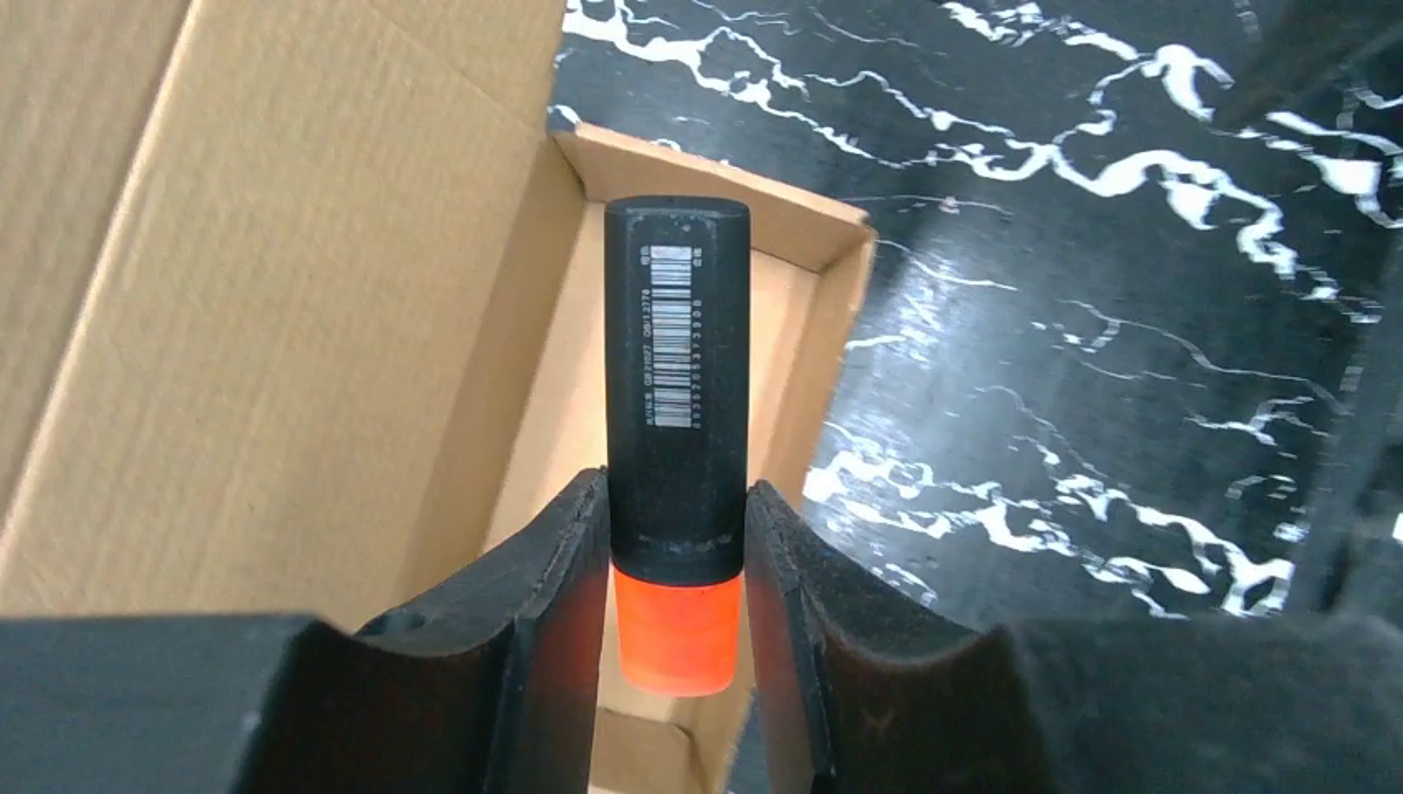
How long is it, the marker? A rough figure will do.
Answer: I'd put the marker at 9 centimeters.
